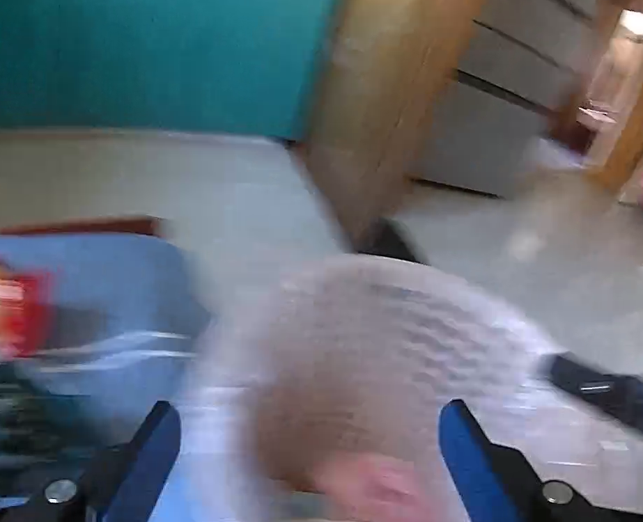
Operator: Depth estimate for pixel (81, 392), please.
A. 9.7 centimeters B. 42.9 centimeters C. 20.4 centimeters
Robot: C
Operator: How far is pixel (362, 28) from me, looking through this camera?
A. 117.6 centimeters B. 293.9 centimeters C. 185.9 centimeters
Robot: A
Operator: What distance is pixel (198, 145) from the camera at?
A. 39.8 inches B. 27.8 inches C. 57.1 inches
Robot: C
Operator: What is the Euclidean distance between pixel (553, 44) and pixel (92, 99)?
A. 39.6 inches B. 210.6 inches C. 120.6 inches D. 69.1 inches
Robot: D
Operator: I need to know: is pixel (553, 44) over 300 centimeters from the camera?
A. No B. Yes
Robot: A
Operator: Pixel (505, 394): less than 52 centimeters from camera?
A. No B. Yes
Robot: B
